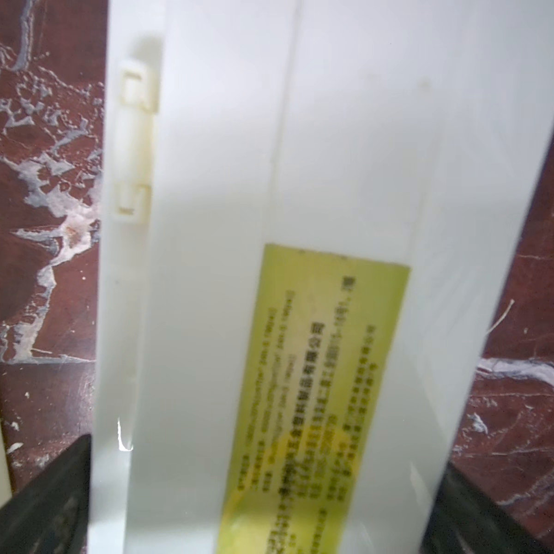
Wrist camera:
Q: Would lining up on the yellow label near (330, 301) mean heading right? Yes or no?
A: Yes
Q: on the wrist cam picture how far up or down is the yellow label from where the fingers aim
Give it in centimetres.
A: 5.4 cm up
